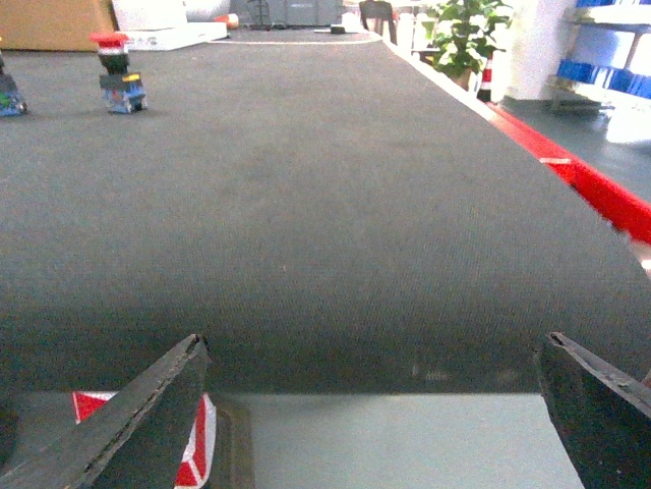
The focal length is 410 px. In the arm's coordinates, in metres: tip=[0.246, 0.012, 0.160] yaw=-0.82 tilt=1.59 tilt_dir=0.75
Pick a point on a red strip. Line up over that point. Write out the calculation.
Red strip: pixel (590, 182)
Spot straight below the gripper: (362, 447)
Gap right in the picture ≈ 0.191 m
Gap up in the picture ≈ 0.233 m
Picture right, in the arm's axes = (cos(yaw), sin(yaw)) = (cos(-0.82), sin(-0.82)) = (0.682, -0.731)
Picture up, in the arm's axes = (-sin(yaw), cos(yaw)) = (0.731, 0.682)
Move = gap right × picture right + gap up × picture up = 0.191 × (0.682, -0.731) + 0.233 × (0.731, 0.682) = (0.301, 0.019) m
Target = tip + move = (0.246, 0.012) + (0.301, 0.019) = (0.547, 0.031) m
Length of the move = √(0.301² + 0.019²) = 0.302 m
Lined up to begin with (within 0.02 m)? 0.302 ≥ 0.02, so no
